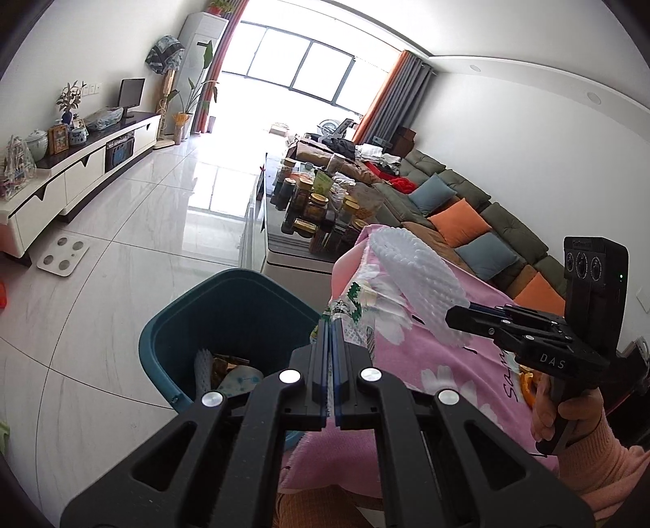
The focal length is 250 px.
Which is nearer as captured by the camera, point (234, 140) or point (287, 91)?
point (234, 140)

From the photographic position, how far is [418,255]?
0.626ft

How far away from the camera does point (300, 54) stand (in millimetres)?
3390

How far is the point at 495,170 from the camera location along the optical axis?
6.270 ft

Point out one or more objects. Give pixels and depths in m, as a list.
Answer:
- sleeve [414,280]: 0.192 m
- round teal plastic bin [171,337]: 0.235 m
- pink flowered cloth [443,358]: 0.260 m

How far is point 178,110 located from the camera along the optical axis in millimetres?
2137

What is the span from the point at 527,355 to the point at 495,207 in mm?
2144

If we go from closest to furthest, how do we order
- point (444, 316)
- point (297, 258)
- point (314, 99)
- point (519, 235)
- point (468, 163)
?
1. point (444, 316)
2. point (297, 258)
3. point (519, 235)
4. point (468, 163)
5. point (314, 99)

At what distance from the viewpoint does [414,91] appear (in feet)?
9.51

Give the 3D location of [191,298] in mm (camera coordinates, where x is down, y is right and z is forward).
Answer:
(43, -157, 255)

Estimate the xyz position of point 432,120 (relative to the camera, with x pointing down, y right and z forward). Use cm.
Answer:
(-194.5, 144.1, 283.8)

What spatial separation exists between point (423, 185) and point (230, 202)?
1.77m

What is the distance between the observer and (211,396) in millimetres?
64

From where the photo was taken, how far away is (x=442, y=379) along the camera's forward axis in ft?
0.77

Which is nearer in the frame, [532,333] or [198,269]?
[532,333]

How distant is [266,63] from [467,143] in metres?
3.71

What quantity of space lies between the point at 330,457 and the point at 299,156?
7.270ft

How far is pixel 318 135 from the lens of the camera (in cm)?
309.9
